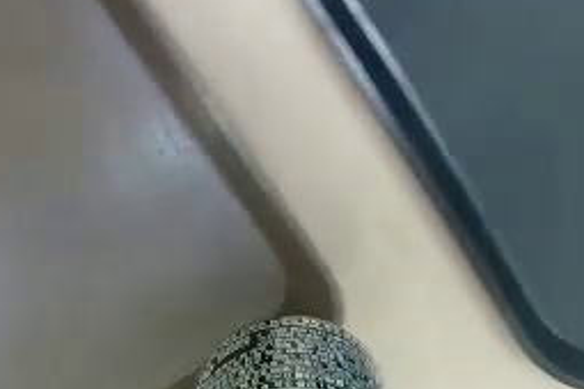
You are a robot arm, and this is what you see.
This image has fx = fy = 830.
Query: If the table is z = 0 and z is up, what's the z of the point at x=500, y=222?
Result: 0.000 m
